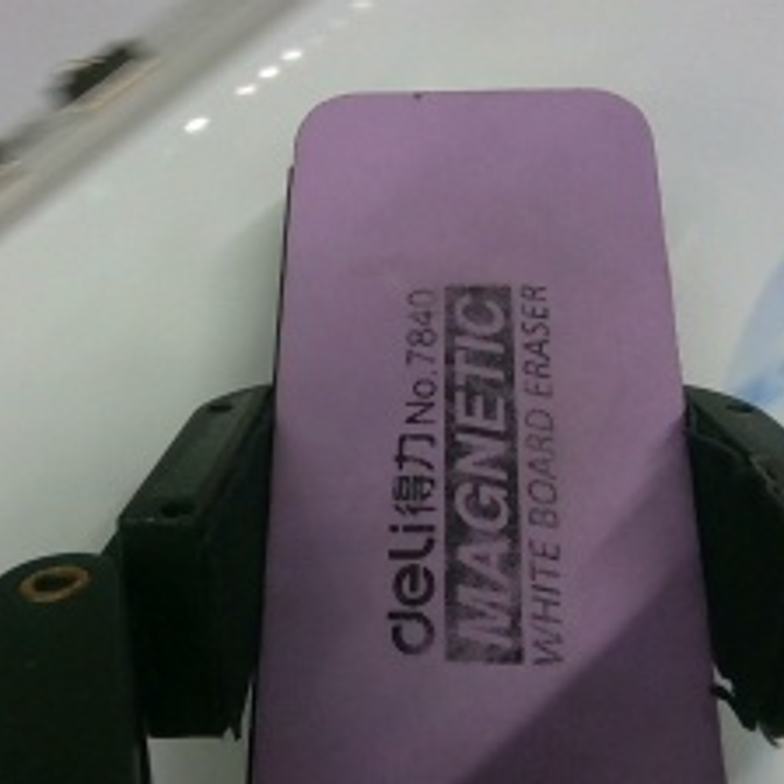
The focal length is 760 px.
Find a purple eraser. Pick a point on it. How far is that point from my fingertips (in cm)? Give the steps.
Where the fingertips would meet: at (463, 471), depth: about 11.4 cm
Purple eraser: at (484, 701), depth: about 7.6 cm
Ahead = object depth - fingertip depth = 7.6 - 11.4 = -3.8 cm
Right of the fingertips: about -0.1 cm
Down from the fingertips: about 2.1 cm
Straight-line distance = sqrt(ahead^2 + right^2 + down^2) = sqrt((-3.8)^2 + (-0.1)^2 + 2.1^2) = 4.3 cm
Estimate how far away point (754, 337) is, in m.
0.126
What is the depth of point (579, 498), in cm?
8.2
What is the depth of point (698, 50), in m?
0.145
